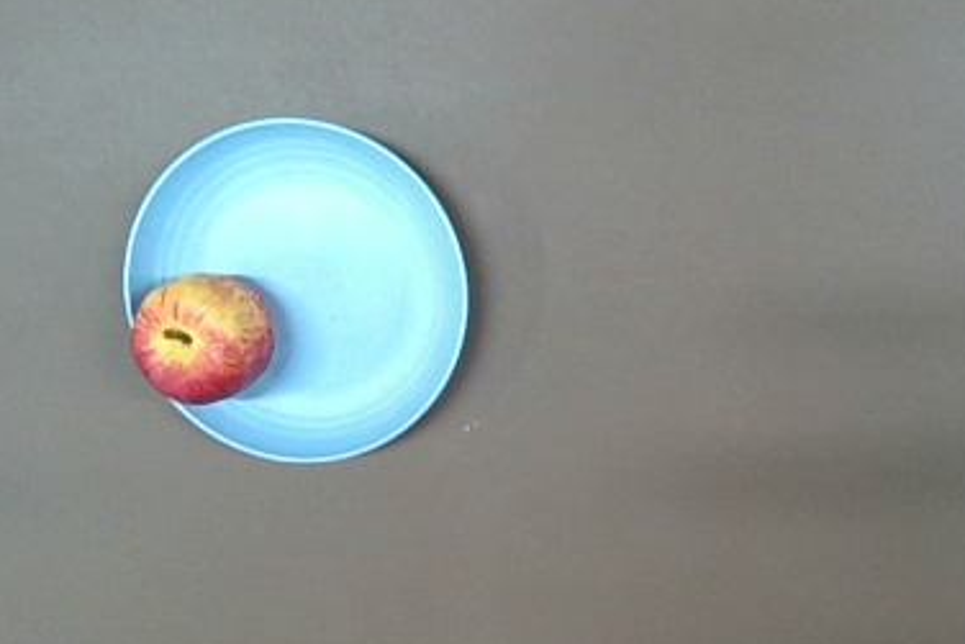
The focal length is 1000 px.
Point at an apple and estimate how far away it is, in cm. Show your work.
Pixel: (201, 332)
Endpoints: (132, 339), (273, 339)
Size in pixels = 273 - 132 = 141 px
Real size: about 7.5 cm
Depth = focal length * real size / size in pixels = 1000 * 7.5 / 141 = 53.2 cm
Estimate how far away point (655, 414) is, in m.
0.61
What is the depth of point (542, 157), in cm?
58.1
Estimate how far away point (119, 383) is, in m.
0.61
